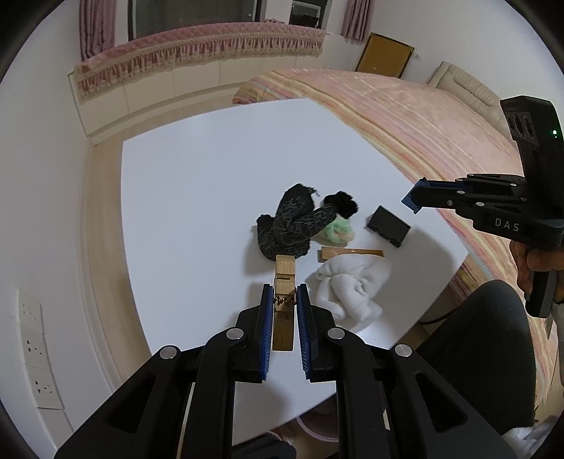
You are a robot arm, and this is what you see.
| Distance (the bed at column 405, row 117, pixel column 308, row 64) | 139.3 cm. |
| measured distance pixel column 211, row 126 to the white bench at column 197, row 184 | 12.3 cm. |
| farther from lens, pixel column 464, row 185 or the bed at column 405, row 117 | The bed at column 405, row 117. |
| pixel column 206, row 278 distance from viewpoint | 15.8 cm. |
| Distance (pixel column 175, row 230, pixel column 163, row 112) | 155.2 cm. |
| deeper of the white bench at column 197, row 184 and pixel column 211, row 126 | Pixel column 211, row 126. |
